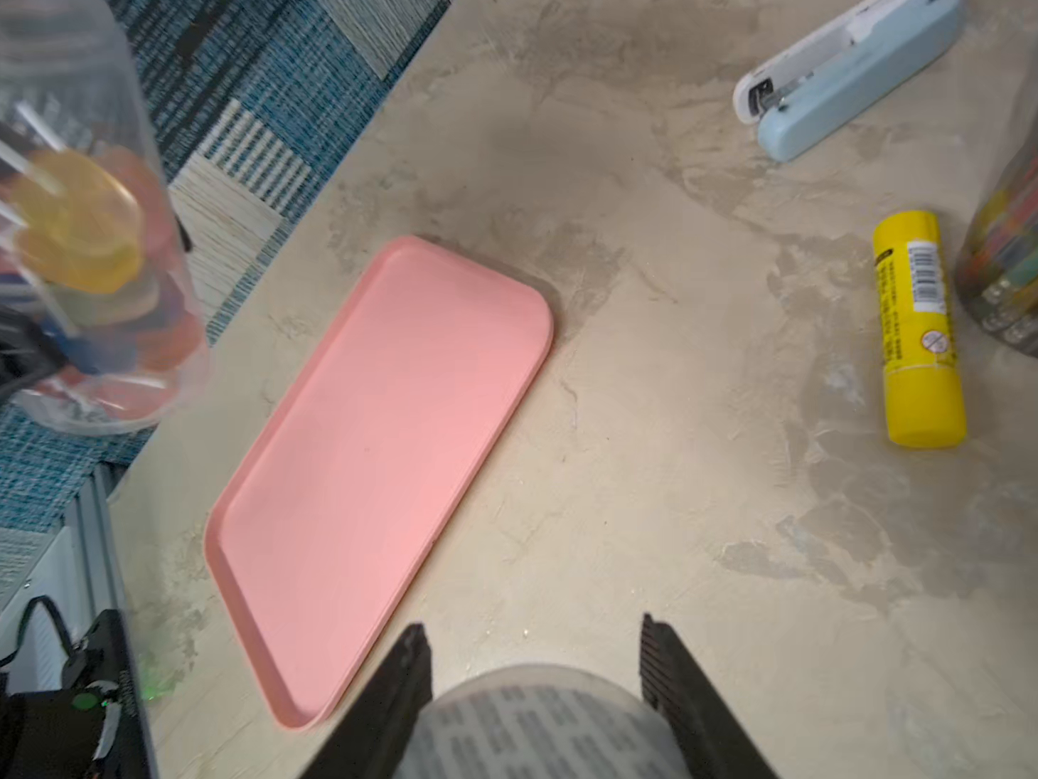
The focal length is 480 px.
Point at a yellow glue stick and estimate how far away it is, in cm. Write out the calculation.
Location: (927, 422)
Opposite edges: (905, 212), (929, 447)
Apparent size = √((929 - 905)² + (447 - 212)²) = 236 px
True size ≈ 9.9 cm
Distance from the camera = focal length · true size / apparent size = 480 · 9.9 / 236 = 20.1 cm
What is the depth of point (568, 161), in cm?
37.8
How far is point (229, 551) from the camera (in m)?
0.406
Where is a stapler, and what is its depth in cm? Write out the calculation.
Location: (813, 88)
Opposite edges: (826, 23), (877, 99)
Apparent size = √((877 - 826)² + (99 - 23)²) = 92 px
True size ≈ 4.9 cm
Distance from the camera = focal length · true size / apparent size = 480 · 4.9 / 92 = 25.6 cm
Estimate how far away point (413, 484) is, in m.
0.330
